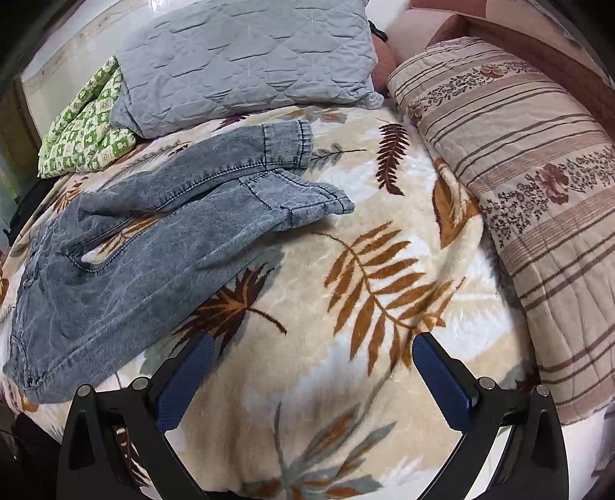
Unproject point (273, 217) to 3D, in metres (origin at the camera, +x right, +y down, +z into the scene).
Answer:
(-0.031, -0.037, 0.189)

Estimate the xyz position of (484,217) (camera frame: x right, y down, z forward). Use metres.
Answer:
(0.206, -0.055, 0.223)

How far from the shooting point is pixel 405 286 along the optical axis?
0.206 meters

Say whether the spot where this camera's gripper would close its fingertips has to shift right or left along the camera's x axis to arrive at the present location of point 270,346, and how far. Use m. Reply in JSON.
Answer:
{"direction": "left", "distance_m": 0.034}

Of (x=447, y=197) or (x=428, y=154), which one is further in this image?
(x=428, y=154)

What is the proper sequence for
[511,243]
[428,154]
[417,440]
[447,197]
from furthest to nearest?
[428,154] > [447,197] > [511,243] > [417,440]

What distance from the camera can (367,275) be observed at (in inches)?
8.51

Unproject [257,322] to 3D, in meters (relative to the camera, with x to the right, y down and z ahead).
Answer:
(-0.046, 0.049, 0.192)

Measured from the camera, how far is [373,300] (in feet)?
0.661

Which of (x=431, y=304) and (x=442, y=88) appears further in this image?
(x=442, y=88)

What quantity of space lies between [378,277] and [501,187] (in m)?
0.193

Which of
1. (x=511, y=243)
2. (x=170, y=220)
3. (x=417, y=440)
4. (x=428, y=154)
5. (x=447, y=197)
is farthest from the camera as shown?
(x=428, y=154)

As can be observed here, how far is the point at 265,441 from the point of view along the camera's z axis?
0.454 ft

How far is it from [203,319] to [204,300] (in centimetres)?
1.7

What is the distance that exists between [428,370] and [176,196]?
29.7 centimetres

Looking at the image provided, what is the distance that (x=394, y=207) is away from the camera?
0.859 ft

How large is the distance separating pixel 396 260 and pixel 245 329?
0.153 m

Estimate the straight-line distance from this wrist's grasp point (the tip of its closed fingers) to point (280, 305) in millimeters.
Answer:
77

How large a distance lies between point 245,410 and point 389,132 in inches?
18.28

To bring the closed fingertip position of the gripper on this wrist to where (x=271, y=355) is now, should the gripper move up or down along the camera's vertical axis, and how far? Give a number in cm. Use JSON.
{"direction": "down", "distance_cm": 3.6}

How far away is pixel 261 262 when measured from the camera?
22.7cm

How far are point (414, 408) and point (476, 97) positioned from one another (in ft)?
1.441

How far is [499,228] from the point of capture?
200mm

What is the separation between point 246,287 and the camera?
21.1 cm

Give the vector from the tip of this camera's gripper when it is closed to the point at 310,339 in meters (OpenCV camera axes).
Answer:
(-0.002, 0.024, 0.054)

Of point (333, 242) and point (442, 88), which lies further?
point (442, 88)

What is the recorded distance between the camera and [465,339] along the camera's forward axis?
172 millimetres
